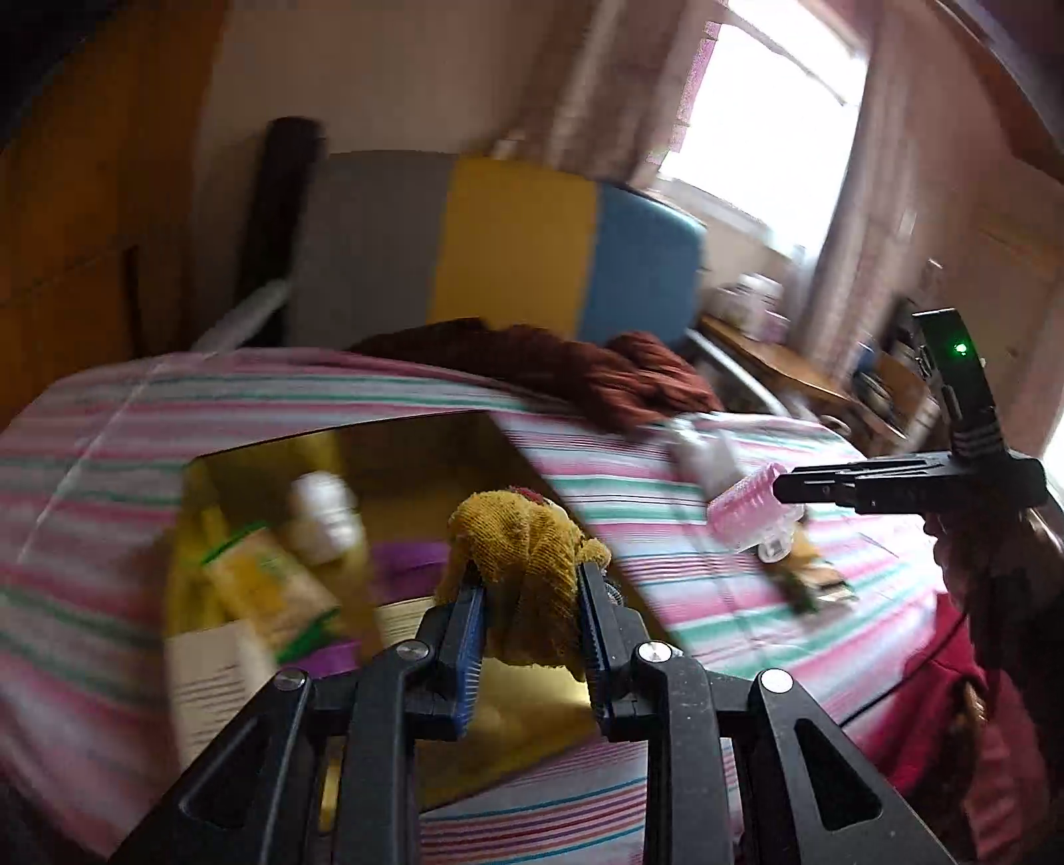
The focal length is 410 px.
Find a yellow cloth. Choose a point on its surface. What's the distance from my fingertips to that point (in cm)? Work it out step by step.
Where the fingertips would meet: pixel (530, 574), depth ≈ 13.1 cm
Yellow cloth: pixel (526, 547), depth ≈ 11.0 cm
Forward = object depth − fingertip depth = 11.0 − 13.1 = -2.1 cm
Right of the fingertips ≈ -0.1 cm
Down from the fingertips ≈ -1.3 cm
Straight-line distance = √(forward² + right² + down²) = √((-2.1)² + (-0.1)² + (-1.3)²) = 2.5 cm
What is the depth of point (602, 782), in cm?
19.0
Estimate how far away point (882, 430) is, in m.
1.351
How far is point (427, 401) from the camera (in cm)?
47.7
